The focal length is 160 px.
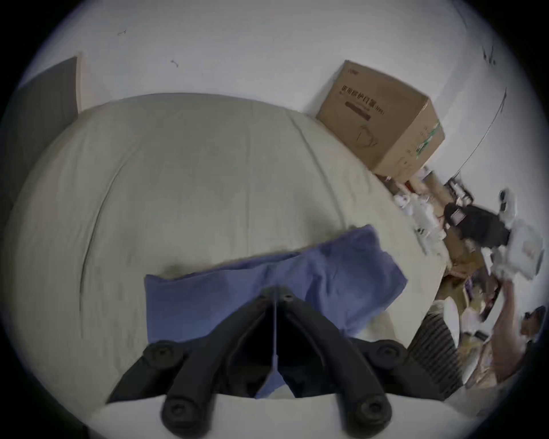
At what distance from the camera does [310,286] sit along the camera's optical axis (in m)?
0.22

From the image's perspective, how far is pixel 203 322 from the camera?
0.14 meters

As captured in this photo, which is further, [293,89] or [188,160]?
[293,89]

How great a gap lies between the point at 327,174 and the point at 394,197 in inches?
15.19

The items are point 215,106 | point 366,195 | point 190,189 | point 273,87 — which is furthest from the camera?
point 273,87

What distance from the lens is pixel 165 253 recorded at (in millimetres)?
184

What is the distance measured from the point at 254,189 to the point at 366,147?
28.07 inches

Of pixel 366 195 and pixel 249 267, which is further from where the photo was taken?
pixel 366 195

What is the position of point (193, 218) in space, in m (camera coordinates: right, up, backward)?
(-0.125, 0.002, -0.229)

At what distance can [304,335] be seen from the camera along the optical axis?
0.06 metres

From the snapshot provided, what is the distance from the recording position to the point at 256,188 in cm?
31.2

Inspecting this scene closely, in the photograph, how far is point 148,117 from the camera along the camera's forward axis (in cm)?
37.9

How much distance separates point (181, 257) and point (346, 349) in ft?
0.68

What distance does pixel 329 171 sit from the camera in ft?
1.53

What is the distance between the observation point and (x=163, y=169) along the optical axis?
0.27 meters

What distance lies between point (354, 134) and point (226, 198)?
83.3 cm

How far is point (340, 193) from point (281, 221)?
0.22 meters

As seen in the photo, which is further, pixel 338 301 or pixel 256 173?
pixel 256 173

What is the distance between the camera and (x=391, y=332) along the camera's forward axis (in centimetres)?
20.9

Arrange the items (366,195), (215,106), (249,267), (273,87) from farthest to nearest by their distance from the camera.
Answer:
1. (273,87)
2. (215,106)
3. (366,195)
4. (249,267)

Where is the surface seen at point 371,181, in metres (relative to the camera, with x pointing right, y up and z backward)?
(0.381, 0.154, -0.562)

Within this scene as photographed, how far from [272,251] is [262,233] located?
0.108 ft

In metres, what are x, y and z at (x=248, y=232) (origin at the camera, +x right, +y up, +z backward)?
(-0.040, -0.019, -0.246)
